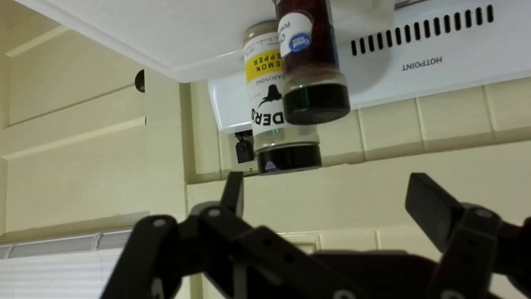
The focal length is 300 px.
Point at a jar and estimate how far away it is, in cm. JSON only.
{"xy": [286, 142], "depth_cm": 28.0}
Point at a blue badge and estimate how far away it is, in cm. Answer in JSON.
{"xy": [301, 40], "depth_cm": 22.0}
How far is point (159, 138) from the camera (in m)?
0.595
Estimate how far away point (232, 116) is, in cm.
47.5
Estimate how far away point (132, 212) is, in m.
0.777
